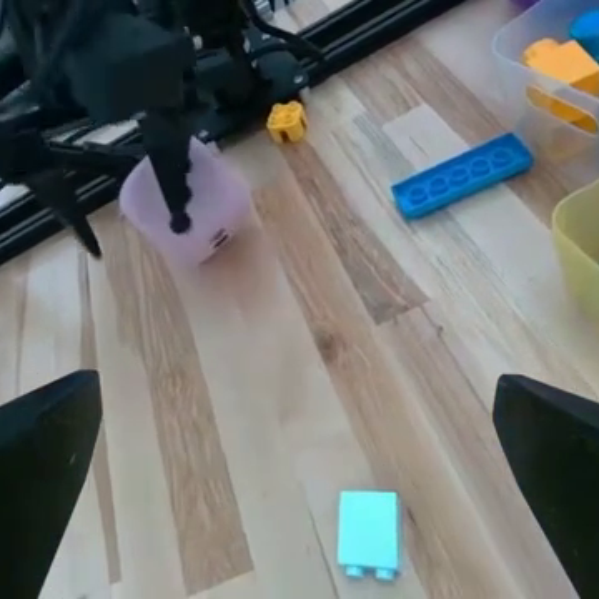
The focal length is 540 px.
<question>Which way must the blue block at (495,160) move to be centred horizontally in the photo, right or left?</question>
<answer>left</answer>
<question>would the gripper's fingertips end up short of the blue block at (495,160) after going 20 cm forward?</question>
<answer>yes</answer>
